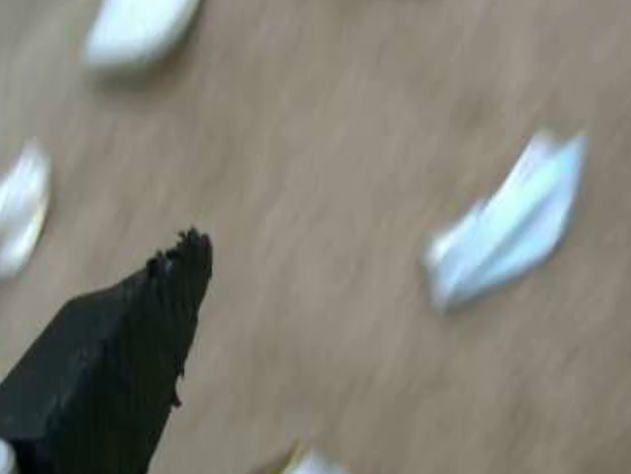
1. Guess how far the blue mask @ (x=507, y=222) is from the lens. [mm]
Close to 414 millimeters.
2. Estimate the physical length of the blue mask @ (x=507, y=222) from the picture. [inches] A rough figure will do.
Somewhere around 7 inches.
